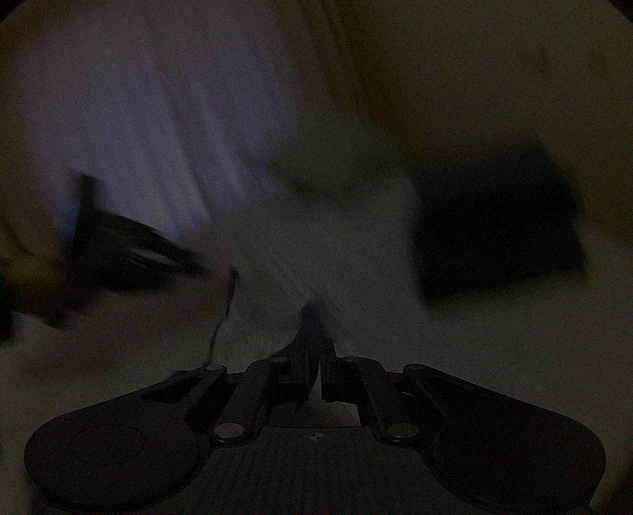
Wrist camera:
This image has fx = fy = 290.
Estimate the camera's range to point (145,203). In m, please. 1.220
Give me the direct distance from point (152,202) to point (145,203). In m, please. 0.040
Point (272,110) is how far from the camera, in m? 1.170
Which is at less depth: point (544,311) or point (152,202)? point (544,311)
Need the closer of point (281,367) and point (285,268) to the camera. point (281,367)
